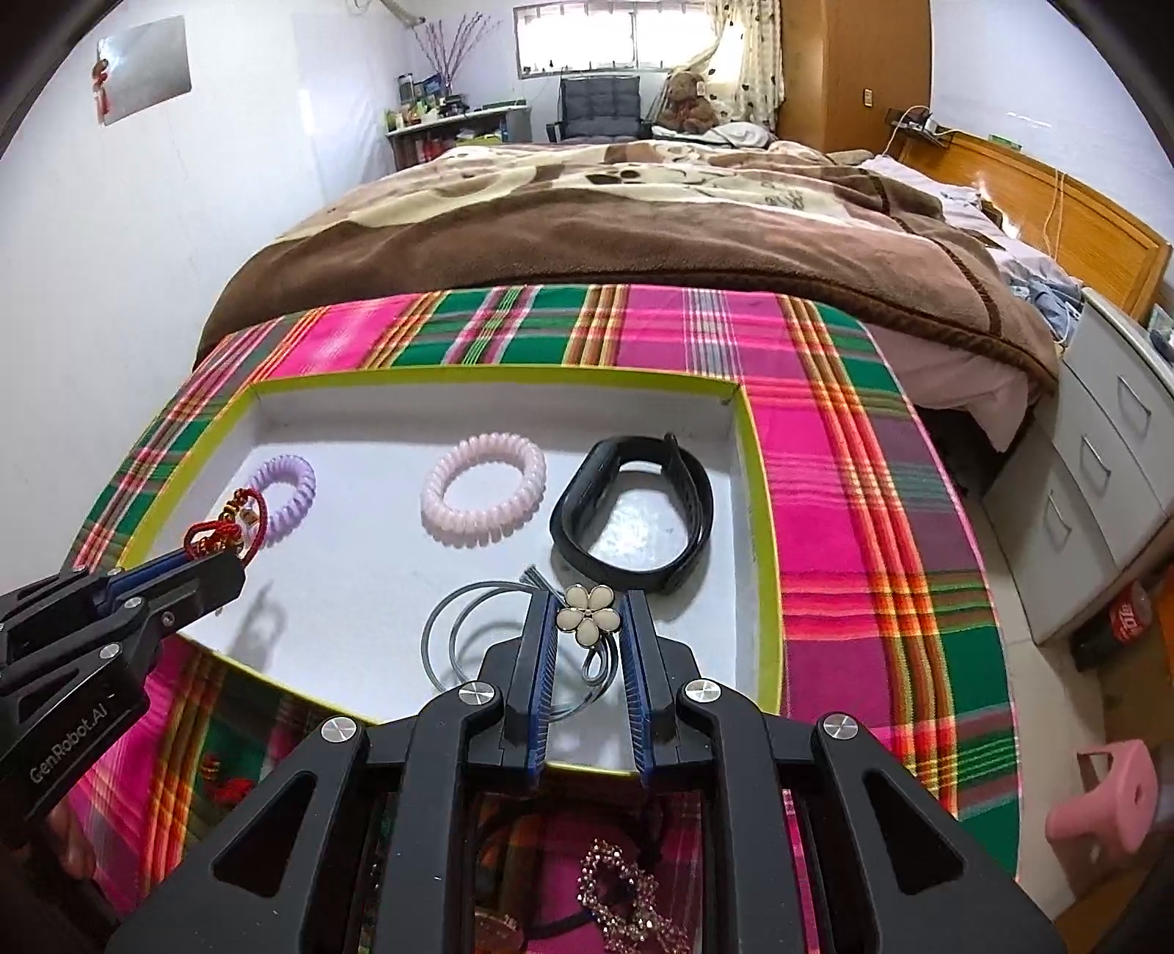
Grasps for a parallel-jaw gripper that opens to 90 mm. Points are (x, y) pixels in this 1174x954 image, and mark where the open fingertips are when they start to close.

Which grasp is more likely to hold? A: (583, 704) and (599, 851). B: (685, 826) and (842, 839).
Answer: A

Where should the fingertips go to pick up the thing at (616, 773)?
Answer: [[591, 818], [599, 737]]

